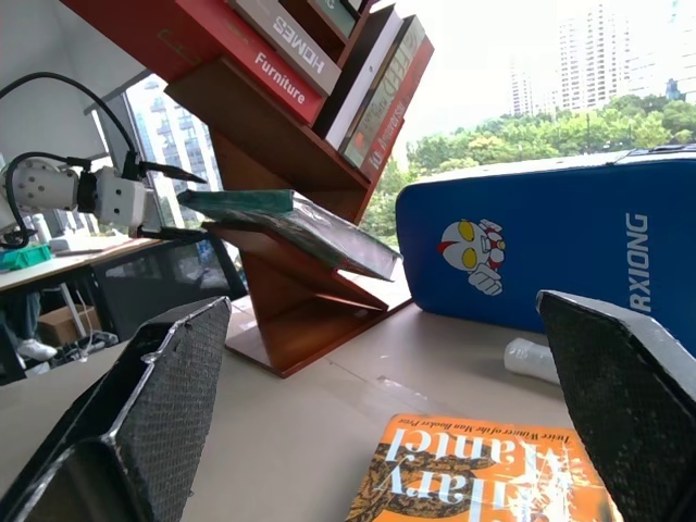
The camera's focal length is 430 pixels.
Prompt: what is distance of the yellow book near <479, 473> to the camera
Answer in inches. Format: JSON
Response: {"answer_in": 9.6}

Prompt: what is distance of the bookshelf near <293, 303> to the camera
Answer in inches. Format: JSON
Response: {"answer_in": 24.0}

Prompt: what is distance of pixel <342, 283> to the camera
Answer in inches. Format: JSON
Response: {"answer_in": 19.3}

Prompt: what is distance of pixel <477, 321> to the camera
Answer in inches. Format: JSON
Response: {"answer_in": 17.9}

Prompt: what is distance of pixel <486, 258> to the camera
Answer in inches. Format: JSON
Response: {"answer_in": 16.8}

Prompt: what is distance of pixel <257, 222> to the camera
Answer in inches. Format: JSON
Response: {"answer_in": 16.6}

